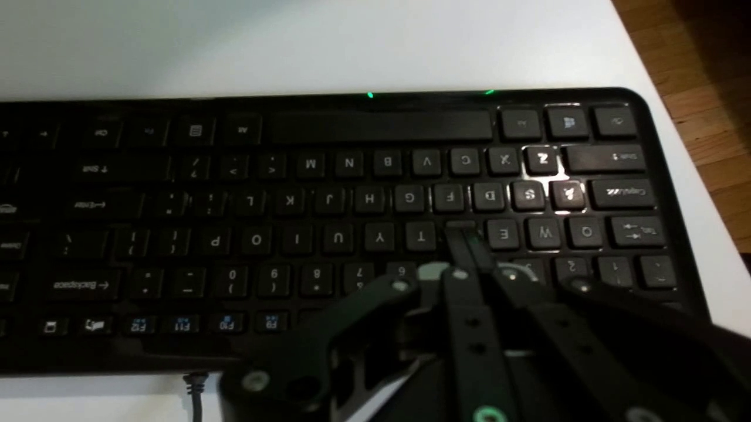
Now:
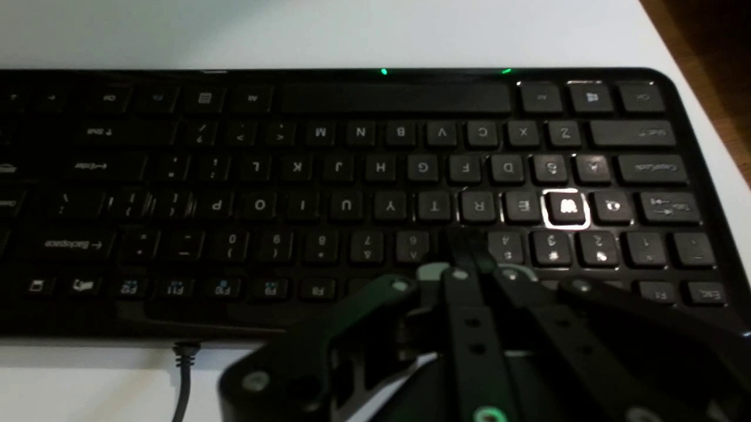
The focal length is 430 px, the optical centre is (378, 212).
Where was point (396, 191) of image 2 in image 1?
[385, 223]
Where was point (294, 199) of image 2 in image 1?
[288, 233]
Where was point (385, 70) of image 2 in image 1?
[371, 94]
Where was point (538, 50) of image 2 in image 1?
[519, 68]
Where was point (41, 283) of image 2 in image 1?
[54, 325]
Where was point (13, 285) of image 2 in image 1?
[27, 326]
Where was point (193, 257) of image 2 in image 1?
[196, 293]
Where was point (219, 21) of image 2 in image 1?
[203, 42]
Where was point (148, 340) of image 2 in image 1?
[160, 373]
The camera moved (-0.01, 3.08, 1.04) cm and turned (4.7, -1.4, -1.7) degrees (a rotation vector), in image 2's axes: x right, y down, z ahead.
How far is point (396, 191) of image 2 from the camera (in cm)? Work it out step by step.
In image 1: (385, 223)
Lens distortion: small
Corrected for the turn = (385, 223) rotated by (-4.7, 1.4, 1.7) degrees = (395, 259)
Shift in y = 259 - 191 = 68 px
Pixels from centre = 259 - 212 = 47 px
Depth = (focal length * move down - pixels from centre * move ahead) / shift = (430 * 3.08 - 47 * 1.04) / 68 = (1324.4 - 48.88) / 68 = 1275.52 / 68 = 18.8 cm
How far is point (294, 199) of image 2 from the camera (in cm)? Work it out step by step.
In image 1: (288, 233)
Lens distortion: small
Corrected for the turn = (288, 233) rotated by (-4.7, 1.4, 1.7) degrees = (297, 266)
Shift in y = 266 - 199 = 67 px
Pixels from centre = 266 - 212 = 54 px
Depth = (focal length * move down - pixels from centre * move ahead) / shift = (430 * 3.08 - 54 * 1.04) / 67 = (1324.4 - 56.16) / 67 = 1268.24 / 67 = 18.9 cm
